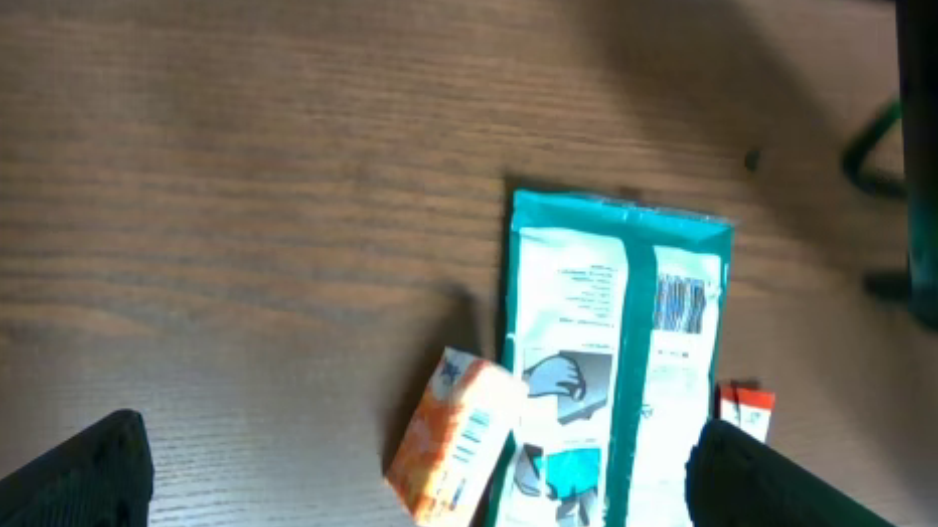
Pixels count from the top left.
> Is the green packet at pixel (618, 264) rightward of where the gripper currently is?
Yes.
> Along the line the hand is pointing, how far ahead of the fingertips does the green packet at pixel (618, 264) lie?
228 mm.
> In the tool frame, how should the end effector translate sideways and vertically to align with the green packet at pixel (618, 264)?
99 mm right, then 98 mm down.
